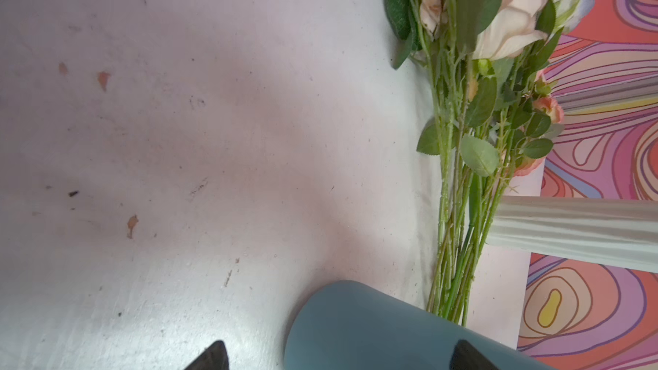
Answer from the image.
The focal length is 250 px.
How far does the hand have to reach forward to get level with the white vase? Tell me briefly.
208 millimeters or so.
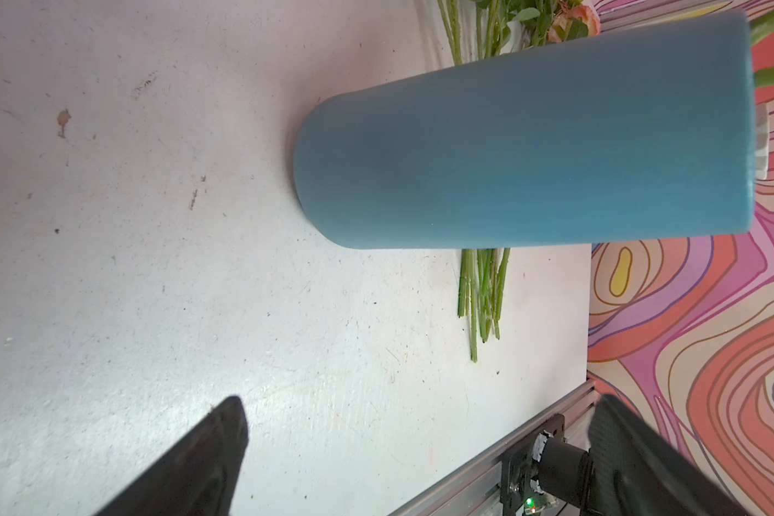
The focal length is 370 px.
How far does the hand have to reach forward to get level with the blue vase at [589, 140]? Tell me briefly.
59 millimeters or so.
